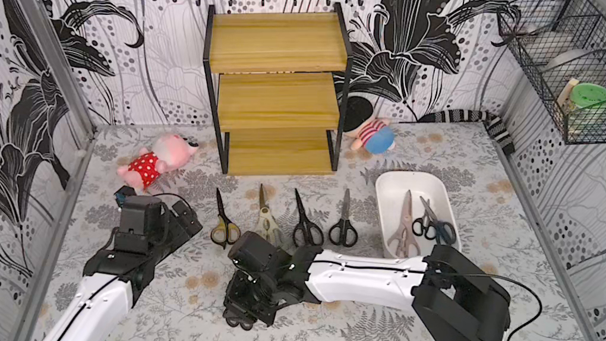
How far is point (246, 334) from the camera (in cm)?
87.3
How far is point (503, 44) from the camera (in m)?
1.088
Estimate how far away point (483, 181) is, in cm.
111.9
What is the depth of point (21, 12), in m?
0.955
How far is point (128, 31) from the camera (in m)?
1.040
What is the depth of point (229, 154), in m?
1.167
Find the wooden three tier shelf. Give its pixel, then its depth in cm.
(277, 79), 113.4 cm
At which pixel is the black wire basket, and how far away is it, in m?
(600, 76), 0.912 m
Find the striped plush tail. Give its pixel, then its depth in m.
(494, 122), 1.234 m
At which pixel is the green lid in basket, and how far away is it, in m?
(583, 95), 0.810 m
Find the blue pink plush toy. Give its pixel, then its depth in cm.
(376, 137), 113.8 cm
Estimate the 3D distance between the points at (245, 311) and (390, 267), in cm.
32.1
